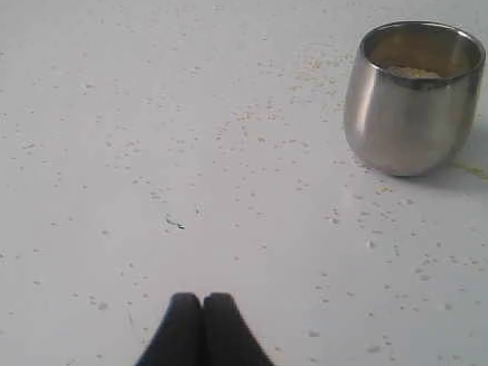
Prompt: Which direction, left or right, aligns the end effector with the cup?
Response: Right.

Prompt: How far does the TCP still need to travel forward to reach the level of the cup? [mm] No need to be exact.
Response: About 197 mm.

Prompt: vertical offset, wrist-cam image, gripper line to the cup
[mm] No need to be exact.
Response: Up 20 mm.

